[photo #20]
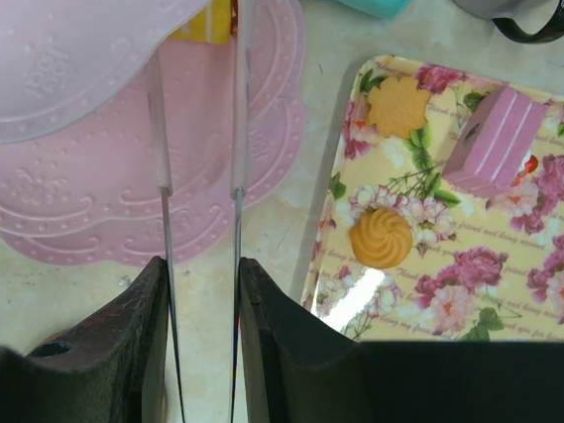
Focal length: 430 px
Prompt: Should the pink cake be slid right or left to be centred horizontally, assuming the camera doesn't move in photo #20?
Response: left

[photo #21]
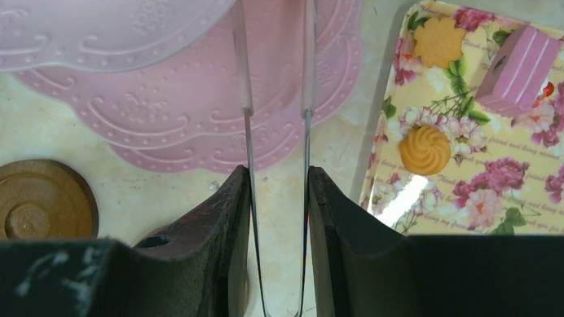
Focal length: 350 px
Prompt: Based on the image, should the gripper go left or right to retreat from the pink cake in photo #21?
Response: left

